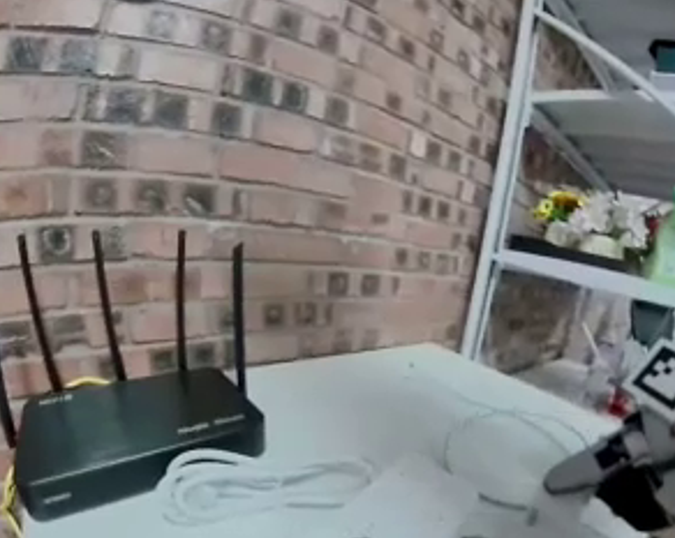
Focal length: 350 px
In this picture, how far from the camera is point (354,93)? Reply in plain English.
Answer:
From the viewpoint of this photo, point (354,93) is 62.5 cm away.
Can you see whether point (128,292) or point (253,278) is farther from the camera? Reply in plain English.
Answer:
Of point (128,292) and point (253,278), the more distant from the viewpoint is point (253,278).
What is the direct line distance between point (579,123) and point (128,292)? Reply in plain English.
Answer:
The direct distance between point (579,123) and point (128,292) works out to 109.1 cm.
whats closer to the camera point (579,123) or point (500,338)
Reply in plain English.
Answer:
Between point (579,123) and point (500,338), the lens is nearest to point (579,123).
